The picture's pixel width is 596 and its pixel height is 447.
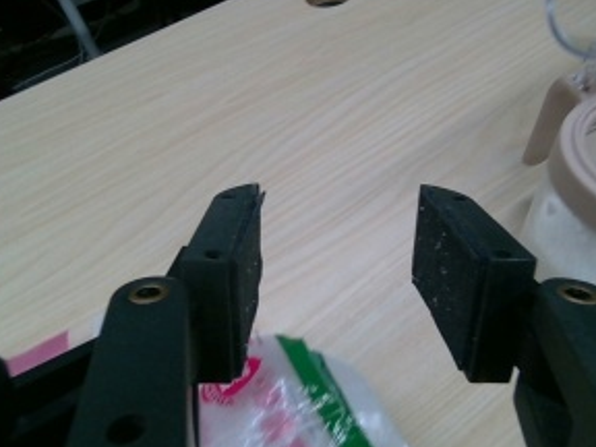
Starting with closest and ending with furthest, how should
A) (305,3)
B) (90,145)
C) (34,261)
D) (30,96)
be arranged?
(34,261) < (90,145) < (30,96) < (305,3)

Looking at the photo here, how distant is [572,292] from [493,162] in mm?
241

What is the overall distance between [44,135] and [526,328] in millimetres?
411

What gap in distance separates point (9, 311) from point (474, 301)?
0.29 m

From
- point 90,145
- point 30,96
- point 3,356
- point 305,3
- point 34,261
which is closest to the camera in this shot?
point 3,356

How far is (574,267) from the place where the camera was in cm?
18.6

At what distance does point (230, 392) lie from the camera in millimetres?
192

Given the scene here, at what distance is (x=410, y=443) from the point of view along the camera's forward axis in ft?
0.65

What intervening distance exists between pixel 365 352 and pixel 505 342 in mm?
153

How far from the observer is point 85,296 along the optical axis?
0.27m

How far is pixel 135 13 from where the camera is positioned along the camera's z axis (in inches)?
72.17

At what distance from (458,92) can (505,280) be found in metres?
0.30

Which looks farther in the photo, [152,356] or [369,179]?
[369,179]

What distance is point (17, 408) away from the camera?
63 mm

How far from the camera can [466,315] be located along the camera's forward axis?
0.265ft

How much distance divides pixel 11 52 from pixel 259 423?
1.91m

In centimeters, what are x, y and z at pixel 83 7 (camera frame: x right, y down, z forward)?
(-77.9, -78.9, 163.5)

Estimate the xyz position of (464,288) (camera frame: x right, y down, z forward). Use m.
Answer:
(0.031, 0.012, 0.081)

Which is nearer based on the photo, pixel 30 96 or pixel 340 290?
pixel 340 290

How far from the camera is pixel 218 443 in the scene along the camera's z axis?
17.7 cm

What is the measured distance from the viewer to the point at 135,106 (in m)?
0.39

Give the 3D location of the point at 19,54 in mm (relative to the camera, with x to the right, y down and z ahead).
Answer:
(-1019, -619, 1649)

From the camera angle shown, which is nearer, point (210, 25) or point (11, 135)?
point (11, 135)
